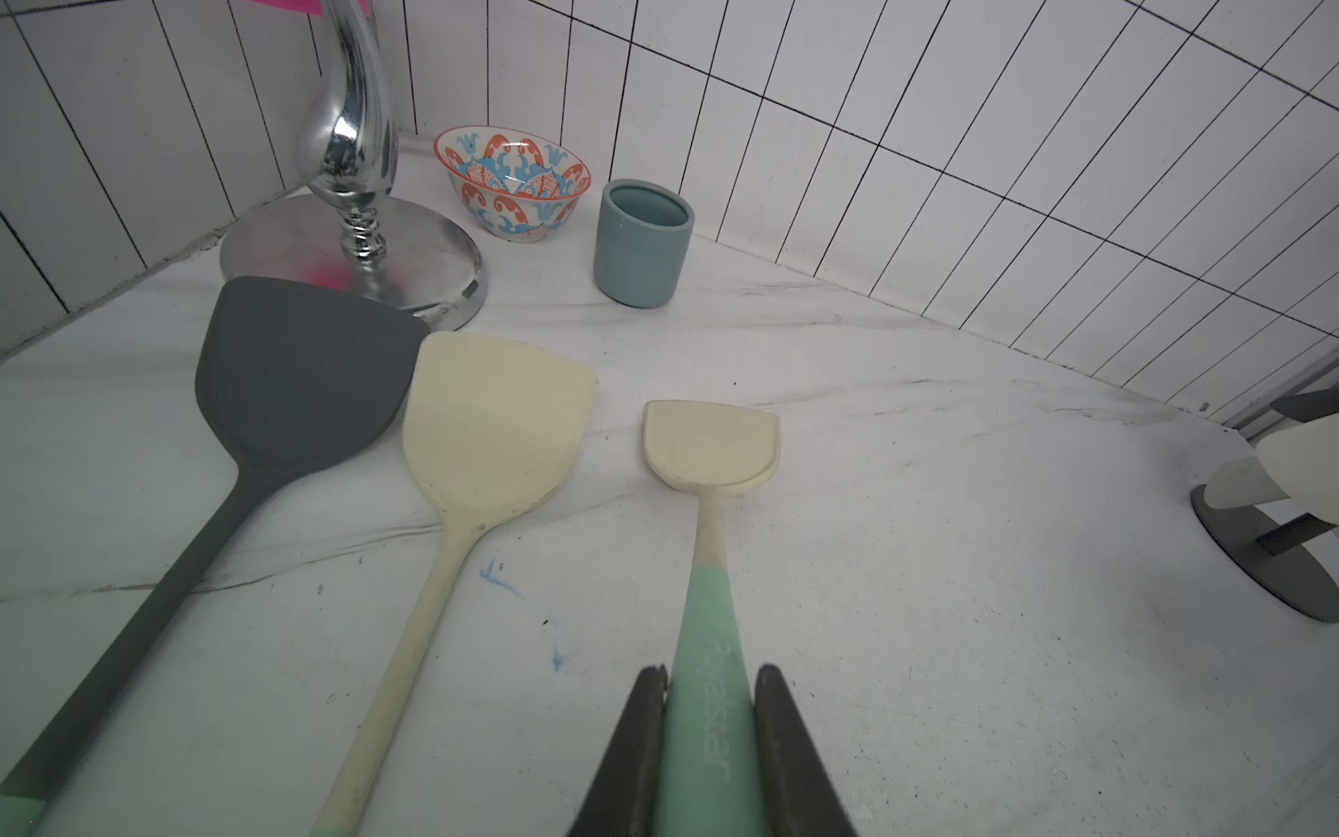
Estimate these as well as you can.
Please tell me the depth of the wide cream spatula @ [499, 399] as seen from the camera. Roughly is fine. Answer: 0.25 meters
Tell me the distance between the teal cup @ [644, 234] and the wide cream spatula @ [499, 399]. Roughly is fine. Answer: 0.17 meters
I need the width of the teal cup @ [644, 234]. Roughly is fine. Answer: 0.07 meters
